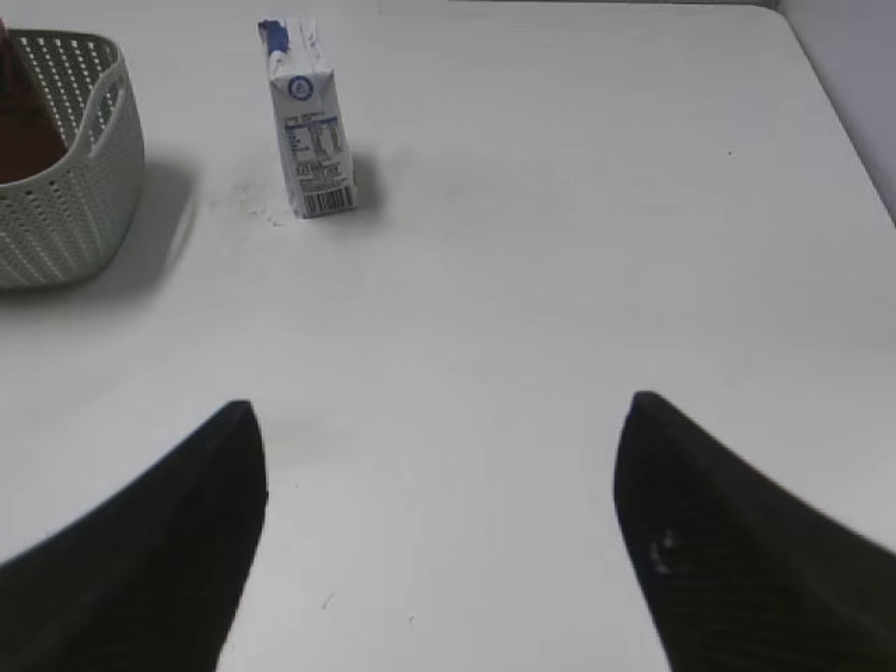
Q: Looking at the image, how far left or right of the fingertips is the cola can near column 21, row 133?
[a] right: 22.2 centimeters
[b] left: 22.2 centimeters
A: [b] left: 22.2 centimeters
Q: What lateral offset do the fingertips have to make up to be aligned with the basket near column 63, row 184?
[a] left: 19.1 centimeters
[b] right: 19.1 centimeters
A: [a] left: 19.1 centimeters
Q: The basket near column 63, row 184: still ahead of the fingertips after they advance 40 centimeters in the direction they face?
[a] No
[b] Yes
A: [a] No
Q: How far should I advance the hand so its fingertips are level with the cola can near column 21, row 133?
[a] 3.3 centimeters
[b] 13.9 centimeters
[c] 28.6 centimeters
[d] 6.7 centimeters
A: [c] 28.6 centimeters
